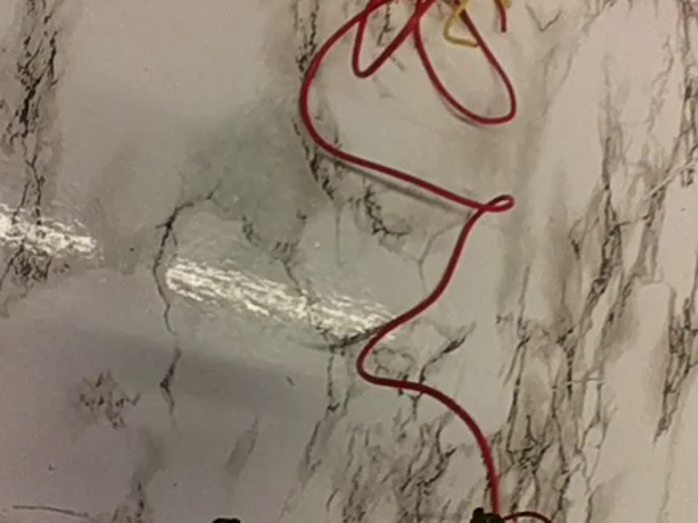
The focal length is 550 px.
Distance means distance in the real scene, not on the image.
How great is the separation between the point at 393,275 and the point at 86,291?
0.291 ft

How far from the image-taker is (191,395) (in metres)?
0.14

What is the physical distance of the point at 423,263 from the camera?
6.67 inches

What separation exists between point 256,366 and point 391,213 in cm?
6.0

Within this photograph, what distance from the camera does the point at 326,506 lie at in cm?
16.2

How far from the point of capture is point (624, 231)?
20.4 cm

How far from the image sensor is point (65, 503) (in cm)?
13.2

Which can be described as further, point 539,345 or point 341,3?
point 539,345

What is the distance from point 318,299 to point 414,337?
3.4cm

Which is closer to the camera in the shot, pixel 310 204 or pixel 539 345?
pixel 310 204

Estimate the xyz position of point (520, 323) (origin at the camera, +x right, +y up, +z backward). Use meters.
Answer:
(0.060, -0.022, -0.186)

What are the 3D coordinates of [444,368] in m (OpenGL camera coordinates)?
(0.031, -0.035, -0.175)

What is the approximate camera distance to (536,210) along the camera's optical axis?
7.32 inches

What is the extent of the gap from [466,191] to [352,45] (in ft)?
0.19

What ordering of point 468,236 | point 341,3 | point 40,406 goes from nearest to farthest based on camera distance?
point 40,406 < point 341,3 < point 468,236

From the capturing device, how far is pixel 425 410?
0.568ft

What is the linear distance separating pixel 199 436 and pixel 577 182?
0.16 metres

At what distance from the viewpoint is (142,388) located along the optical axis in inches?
5.49

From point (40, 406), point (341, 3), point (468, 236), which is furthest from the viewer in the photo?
point (468, 236)

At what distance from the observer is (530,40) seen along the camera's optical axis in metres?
0.18

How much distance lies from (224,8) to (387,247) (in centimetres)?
8.5

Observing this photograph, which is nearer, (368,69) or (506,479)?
(368,69)

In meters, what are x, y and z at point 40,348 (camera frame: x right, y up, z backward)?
(-0.082, -0.023, -0.128)
